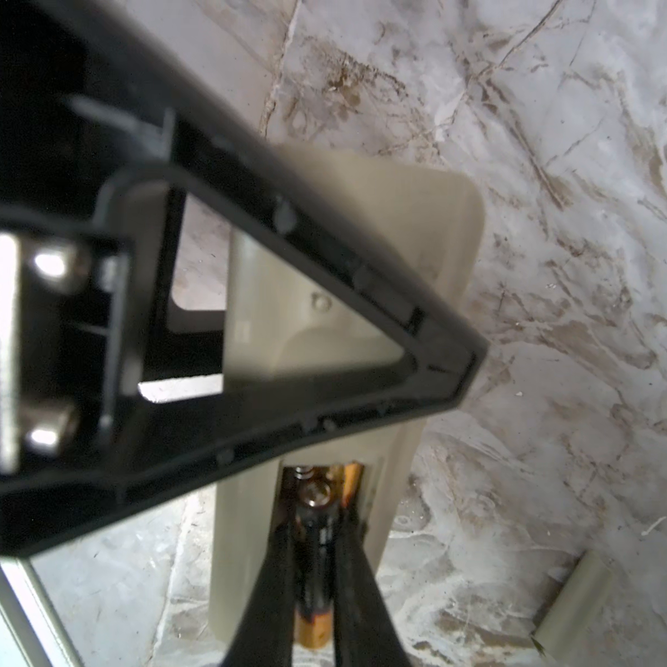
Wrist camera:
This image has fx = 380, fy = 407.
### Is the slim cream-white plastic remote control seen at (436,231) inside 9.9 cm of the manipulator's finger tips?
yes

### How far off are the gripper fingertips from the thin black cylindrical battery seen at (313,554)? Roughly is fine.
1 cm

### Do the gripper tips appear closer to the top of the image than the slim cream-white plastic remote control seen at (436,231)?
no

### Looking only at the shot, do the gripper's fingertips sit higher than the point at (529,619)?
yes

